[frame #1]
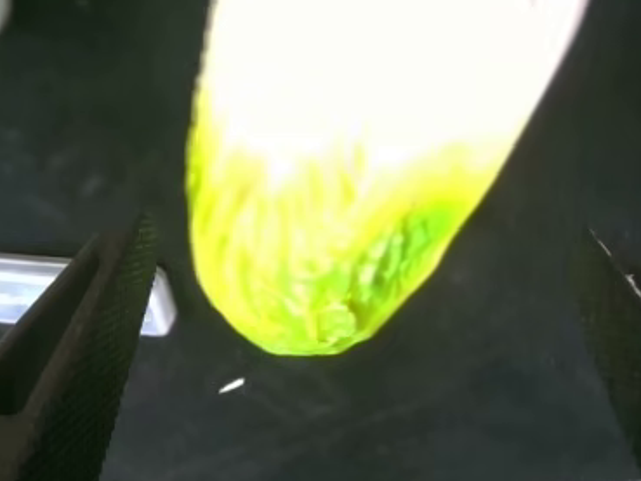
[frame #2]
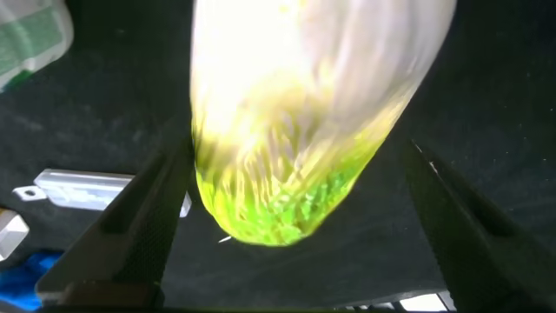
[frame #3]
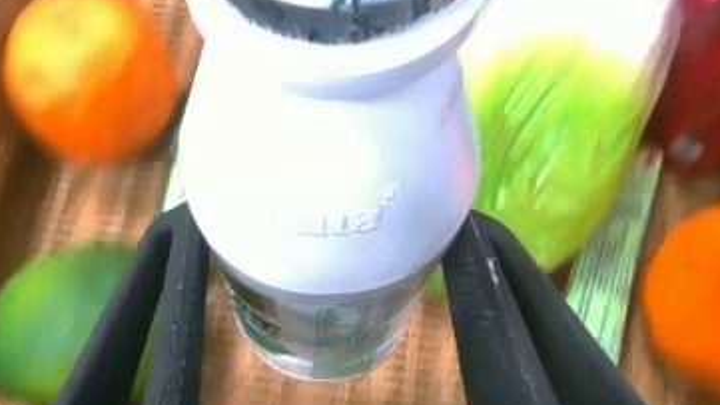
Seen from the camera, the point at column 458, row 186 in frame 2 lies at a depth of 9 cm.
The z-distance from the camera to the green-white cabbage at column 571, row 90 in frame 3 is 26 cm.
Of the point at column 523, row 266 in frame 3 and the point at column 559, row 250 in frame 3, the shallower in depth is the point at column 523, row 266 in frame 3.
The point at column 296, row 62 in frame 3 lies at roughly 7 cm from the camera.
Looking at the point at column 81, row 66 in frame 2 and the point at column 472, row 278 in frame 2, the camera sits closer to the point at column 472, row 278 in frame 2.
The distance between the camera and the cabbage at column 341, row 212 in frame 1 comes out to 14 cm.
